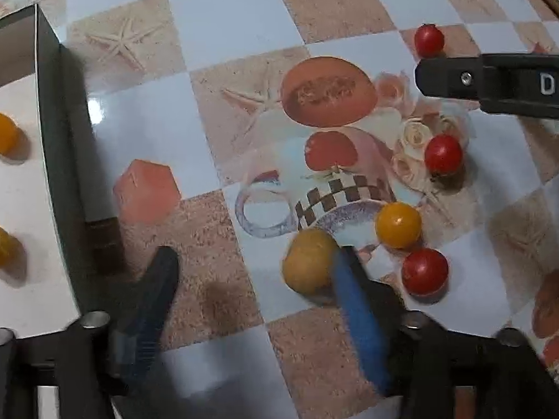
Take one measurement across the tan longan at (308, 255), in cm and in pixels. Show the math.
Actual size ≈ 2.9 cm
Endpoints: (302, 295), (314, 227)
Size in the image = sqrt((314 - 302)^2 + (295 - 227)^2) = 69 px
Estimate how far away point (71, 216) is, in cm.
12.8
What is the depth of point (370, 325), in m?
0.073
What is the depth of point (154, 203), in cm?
15.0
